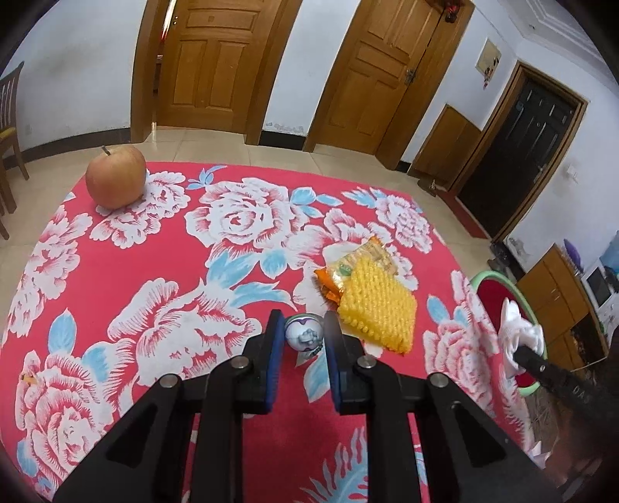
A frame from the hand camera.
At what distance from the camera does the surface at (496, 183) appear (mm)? ~1919 millimetres
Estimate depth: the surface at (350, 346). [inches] ~3.4 inches
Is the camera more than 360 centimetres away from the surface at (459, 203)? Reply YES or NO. NO
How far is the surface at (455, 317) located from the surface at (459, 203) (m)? ~2.694 metres
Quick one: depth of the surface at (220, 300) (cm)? ~17.0 centimetres
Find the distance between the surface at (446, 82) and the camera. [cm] ~142.2 centimetres
